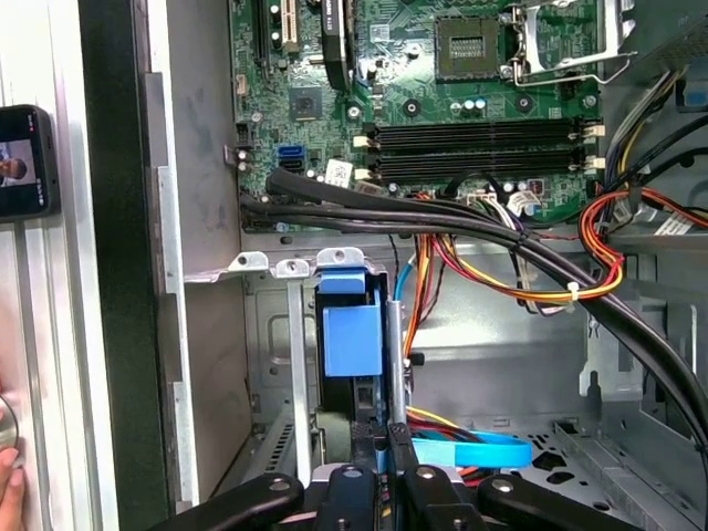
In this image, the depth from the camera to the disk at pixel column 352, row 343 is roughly 16.3 cm.
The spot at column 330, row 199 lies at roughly 23.3 cm from the camera.
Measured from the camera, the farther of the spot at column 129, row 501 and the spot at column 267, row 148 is the spot at column 267, row 148.
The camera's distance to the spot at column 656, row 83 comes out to 28.2 cm.
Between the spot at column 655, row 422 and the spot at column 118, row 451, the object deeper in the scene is the spot at column 655, row 422.
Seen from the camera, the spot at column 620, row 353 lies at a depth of 25.9 cm.
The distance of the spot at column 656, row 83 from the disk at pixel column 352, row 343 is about 27.5 cm.
